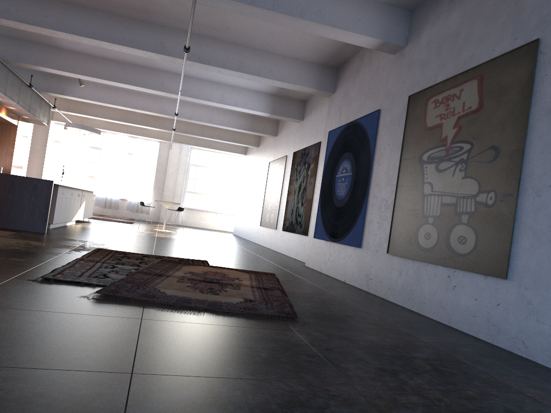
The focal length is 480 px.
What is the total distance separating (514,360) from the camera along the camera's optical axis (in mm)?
3636

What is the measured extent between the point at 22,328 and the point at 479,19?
5031 millimetres

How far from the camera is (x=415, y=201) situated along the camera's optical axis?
18.9 ft

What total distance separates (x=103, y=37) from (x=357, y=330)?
279 inches

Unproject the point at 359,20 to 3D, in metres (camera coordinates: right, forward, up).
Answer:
(0.86, 6.45, 2.67)

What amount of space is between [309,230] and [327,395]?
8.19 meters

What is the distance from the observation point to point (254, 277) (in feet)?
20.4

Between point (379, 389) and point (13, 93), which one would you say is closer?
point (379, 389)

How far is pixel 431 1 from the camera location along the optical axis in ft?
20.1

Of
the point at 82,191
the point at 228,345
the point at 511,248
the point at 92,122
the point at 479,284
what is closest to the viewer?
the point at 228,345

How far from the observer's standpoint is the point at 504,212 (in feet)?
13.9

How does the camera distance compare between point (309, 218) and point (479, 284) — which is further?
point (309, 218)

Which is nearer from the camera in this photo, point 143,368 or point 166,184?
point 143,368

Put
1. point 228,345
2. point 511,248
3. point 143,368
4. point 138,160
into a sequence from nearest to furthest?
point 143,368 → point 228,345 → point 511,248 → point 138,160

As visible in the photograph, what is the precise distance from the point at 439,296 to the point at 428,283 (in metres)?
0.26

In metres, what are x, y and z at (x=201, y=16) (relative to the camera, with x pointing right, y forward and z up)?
(-1.55, 7.84, 3.30)

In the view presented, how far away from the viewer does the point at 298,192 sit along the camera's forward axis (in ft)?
38.3

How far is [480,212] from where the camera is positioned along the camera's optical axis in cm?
457

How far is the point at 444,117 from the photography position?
542cm

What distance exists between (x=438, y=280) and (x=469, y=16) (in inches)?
115

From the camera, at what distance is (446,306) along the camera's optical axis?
16.1 ft

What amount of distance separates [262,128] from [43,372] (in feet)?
43.7

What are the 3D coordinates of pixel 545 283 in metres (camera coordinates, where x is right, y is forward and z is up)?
(1.95, 3.71, -0.52)
